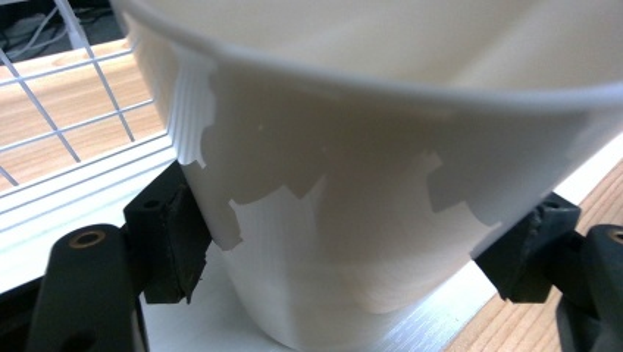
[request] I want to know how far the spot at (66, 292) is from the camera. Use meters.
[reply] Around 0.054 m
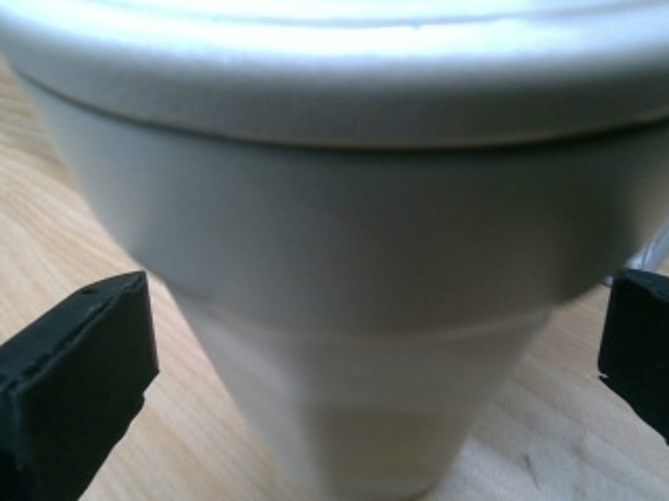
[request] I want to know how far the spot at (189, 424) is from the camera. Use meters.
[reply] Around 0.152 m
